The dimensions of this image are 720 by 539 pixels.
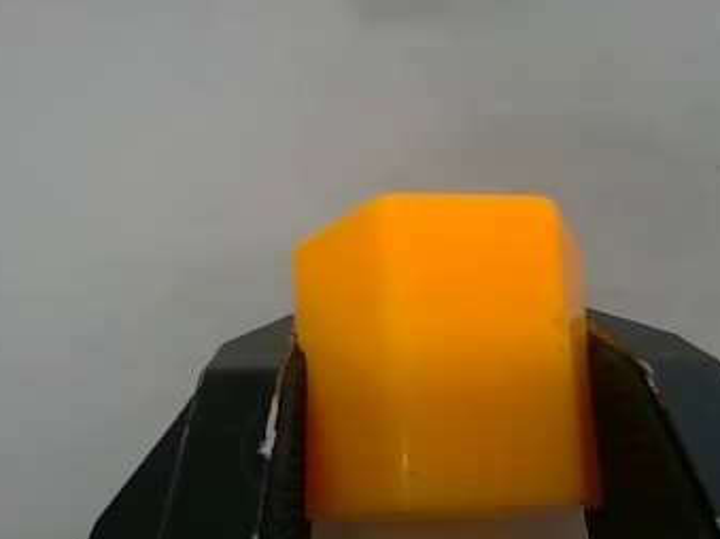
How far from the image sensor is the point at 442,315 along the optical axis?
0.254ft

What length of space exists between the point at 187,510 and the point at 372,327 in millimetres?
24

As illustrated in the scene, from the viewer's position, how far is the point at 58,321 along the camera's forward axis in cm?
10.2

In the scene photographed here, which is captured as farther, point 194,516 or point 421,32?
point 421,32

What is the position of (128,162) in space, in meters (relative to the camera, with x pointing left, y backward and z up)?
(0.030, -0.109, 0.014)

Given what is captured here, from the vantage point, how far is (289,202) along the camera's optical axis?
0.108 meters

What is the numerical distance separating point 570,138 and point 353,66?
0.102 feet

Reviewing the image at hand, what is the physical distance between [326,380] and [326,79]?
4.9 centimetres

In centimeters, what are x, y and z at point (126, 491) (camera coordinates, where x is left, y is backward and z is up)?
(1.9, -6.7, -1.8)

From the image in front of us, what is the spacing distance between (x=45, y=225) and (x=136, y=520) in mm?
54

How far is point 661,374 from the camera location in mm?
74

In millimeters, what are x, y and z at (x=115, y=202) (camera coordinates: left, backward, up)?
(31, -107, 9)

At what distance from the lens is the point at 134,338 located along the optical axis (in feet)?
0.332

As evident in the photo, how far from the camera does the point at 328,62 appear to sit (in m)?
0.116

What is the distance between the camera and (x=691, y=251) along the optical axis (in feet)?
0.353

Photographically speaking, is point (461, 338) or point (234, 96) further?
point (234, 96)

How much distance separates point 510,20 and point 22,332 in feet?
0.257

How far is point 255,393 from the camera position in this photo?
0.075 metres

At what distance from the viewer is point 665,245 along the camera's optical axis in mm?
108

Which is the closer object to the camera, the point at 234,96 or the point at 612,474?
the point at 612,474
